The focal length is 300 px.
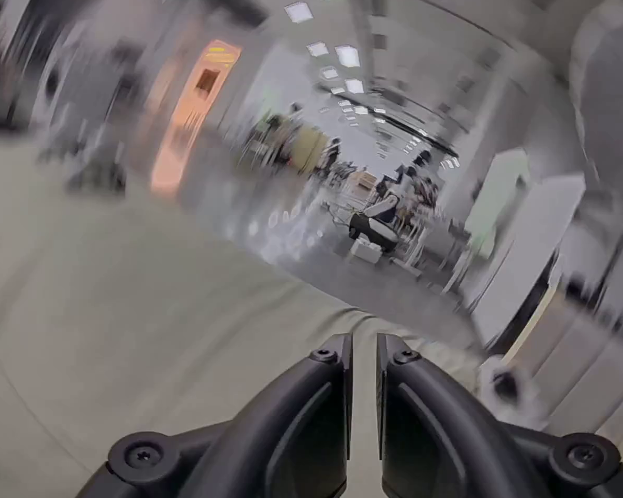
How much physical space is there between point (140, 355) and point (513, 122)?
21.632ft

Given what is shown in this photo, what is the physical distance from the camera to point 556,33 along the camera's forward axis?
258.8 cm

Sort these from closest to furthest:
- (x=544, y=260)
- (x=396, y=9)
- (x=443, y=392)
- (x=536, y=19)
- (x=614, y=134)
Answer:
1. (x=443, y=392)
2. (x=614, y=134)
3. (x=544, y=260)
4. (x=536, y=19)
5. (x=396, y=9)

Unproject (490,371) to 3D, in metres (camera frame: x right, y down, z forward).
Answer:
(0.503, 0.378, 0.724)

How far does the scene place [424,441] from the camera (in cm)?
6.3

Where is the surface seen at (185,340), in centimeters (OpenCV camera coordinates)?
(-22.2, 16.0, 48.2)

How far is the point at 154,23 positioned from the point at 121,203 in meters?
7.260

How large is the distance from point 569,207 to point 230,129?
6597 mm

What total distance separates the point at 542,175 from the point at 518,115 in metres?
1.445

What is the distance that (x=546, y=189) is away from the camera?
2.468m

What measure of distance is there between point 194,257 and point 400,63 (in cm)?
706.9

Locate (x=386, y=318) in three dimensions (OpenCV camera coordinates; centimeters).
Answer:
(55.9, 54.3, 221.3)

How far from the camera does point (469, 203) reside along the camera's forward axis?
5.095m

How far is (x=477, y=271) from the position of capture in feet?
11.594

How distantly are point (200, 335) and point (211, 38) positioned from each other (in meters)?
7.921

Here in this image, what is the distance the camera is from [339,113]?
6.508 metres

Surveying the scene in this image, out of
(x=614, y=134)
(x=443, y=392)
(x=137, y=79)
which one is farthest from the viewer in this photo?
(x=137, y=79)

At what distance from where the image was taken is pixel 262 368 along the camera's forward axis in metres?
0.516

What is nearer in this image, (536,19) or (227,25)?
(536,19)

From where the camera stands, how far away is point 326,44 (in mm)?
6039

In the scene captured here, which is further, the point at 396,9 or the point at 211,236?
the point at 396,9

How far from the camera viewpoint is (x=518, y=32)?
3168 millimetres

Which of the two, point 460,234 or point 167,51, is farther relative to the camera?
point 167,51
